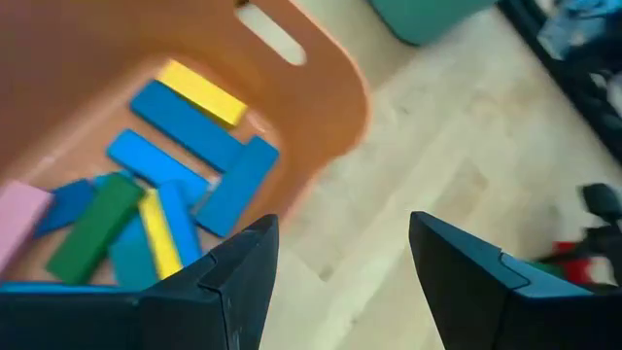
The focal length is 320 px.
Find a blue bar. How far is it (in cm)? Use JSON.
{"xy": [158, 105], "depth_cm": 25.0}
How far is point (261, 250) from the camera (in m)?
0.08
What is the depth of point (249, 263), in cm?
7.3
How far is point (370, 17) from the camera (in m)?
0.39
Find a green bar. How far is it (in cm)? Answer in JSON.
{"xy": [79, 256], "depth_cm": 19.8}
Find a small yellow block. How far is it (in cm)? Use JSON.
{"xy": [192, 87], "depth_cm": 26.5}
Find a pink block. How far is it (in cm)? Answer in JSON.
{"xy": [24, 199], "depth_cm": 19.1}
